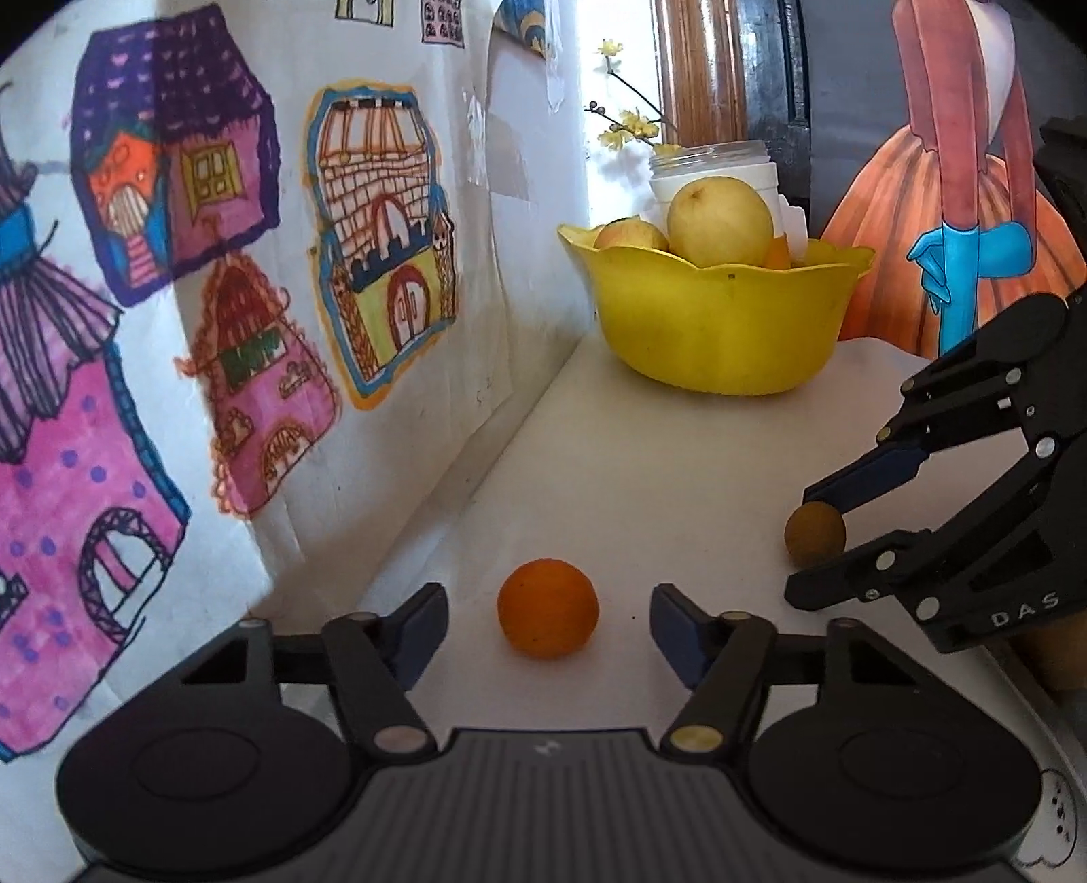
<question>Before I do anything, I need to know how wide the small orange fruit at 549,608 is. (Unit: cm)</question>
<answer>3.2 cm</answer>
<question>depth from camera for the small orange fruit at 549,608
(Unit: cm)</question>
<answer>15.2 cm</answer>
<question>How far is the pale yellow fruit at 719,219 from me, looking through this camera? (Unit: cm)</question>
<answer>20.8 cm</answer>
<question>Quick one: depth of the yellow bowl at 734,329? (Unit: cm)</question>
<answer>25.3 cm</answer>
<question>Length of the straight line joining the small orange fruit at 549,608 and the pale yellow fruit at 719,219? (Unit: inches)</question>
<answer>7.5 in</answer>
